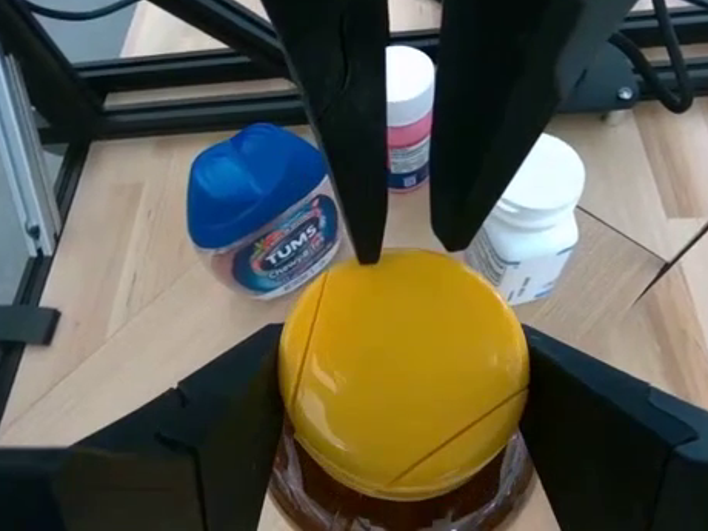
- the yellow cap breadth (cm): 4.4
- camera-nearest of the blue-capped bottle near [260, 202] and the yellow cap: yellow cap
